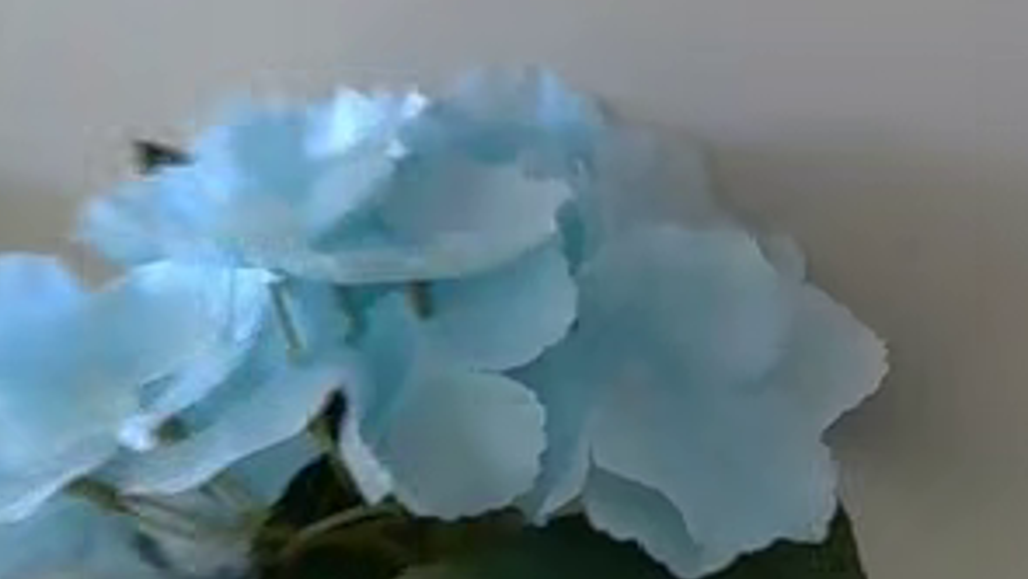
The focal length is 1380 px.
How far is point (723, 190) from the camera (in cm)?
25.8
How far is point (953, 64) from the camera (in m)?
0.245
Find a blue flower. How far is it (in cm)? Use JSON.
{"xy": [695, 399], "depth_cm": 21.1}
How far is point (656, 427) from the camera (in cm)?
20.8
